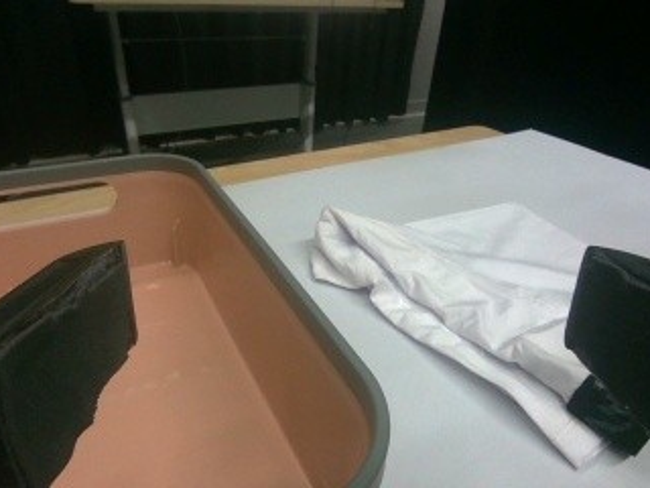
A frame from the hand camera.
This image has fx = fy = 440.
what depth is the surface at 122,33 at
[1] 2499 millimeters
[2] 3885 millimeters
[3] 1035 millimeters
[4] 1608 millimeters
4
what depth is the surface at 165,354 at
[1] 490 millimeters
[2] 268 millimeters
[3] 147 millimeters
2
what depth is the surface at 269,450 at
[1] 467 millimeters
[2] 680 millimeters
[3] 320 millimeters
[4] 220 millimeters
4
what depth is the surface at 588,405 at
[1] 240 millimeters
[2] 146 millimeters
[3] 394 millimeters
1
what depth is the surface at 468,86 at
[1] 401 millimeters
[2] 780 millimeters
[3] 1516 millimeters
3
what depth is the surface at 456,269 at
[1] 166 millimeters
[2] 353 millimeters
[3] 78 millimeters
2
